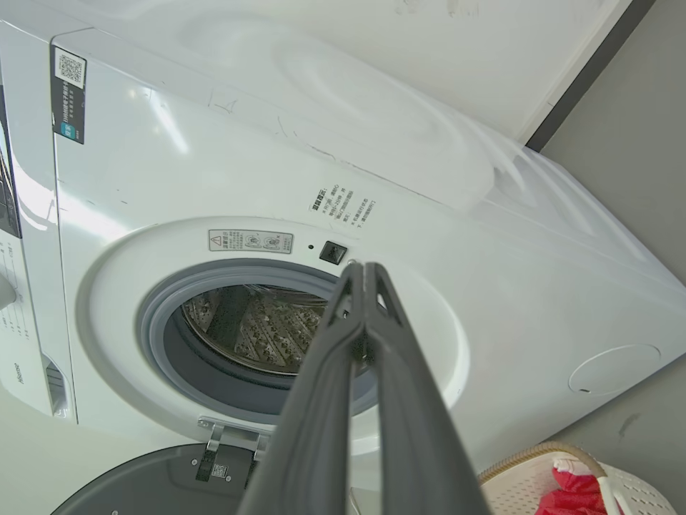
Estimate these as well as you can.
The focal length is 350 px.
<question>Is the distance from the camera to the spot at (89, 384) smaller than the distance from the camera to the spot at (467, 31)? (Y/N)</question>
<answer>Y</answer>
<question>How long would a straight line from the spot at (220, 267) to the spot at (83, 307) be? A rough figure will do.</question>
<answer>0.18 metres</answer>
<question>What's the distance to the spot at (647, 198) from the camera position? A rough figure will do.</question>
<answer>0.55 metres</answer>
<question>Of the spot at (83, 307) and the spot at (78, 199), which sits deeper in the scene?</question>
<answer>The spot at (83, 307)</answer>
